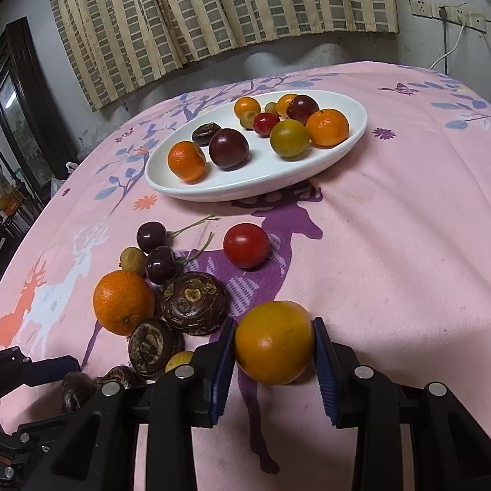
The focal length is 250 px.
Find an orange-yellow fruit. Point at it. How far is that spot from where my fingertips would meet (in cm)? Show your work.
Where the fingertips would meet: pixel (277, 330), depth ≈ 12.9 cm
Orange-yellow fruit: pixel (274, 343), depth ≈ 9.7 cm
Forward = object depth - fingertip depth = 9.7 - 12.9 = -3.2 cm
Right of the fingertips ≈ -0.2 cm
Down from the fingertips ≈ -0.4 cm
Straight-line distance = √(forward² + right² + down²) = √((-3.2)² + (-0.2)² + (-0.4)²) = 3.2 cm
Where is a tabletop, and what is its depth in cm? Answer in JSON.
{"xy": [417, 236], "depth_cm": 13.7}
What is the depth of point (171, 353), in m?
0.131
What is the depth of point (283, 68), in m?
0.790
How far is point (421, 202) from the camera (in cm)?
16.5
